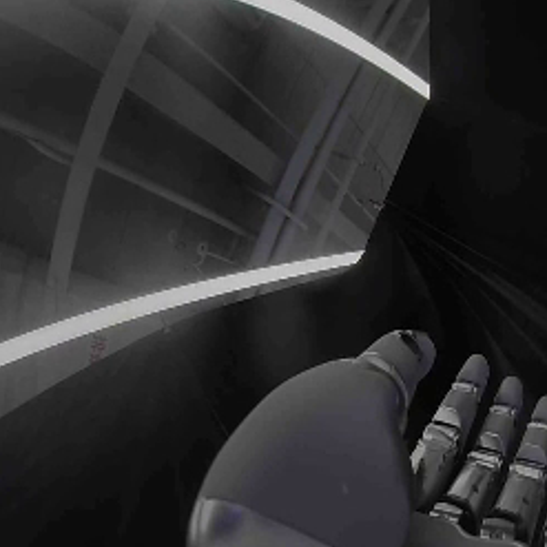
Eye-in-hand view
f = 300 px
Out of pixel (x=483, y=184) and pixel (x=162, y=207), which is closer in?
[A] pixel (x=162, y=207)
[B] pixel (x=483, y=184)
Answer: B
Order pixel (x=523, y=240) and pixel (x=355, y=18) by distance to the camera: which is closest?
[A] pixel (x=523, y=240)
[B] pixel (x=355, y=18)
Answer: A
From this vantage point, how far off is pixel (x=218, y=266)?
[A] 0.36 metres
[B] 0.71 metres
[C] 2.81 metres
[D] 1.41 metres
Answer: C
In this picture, how far from the camera is pixel (x=339, y=71)?
[A] 1.90 metres
[B] 2.74 metres
[C] 1.32 metres
[D] 0.91 metres
Answer: B
What distance is pixel (x=193, y=215) from the camera at?
[A] 0.58 metres
[B] 0.28 metres
[C] 2.52 metres
[D] 1.21 metres
Answer: C
From pixel (x=193, y=215), how far is pixel (x=339, y=71)?
[A] 1.71 metres
[B] 0.55 metres
[C] 0.31 metres
[D] 0.97 metres
Answer: A
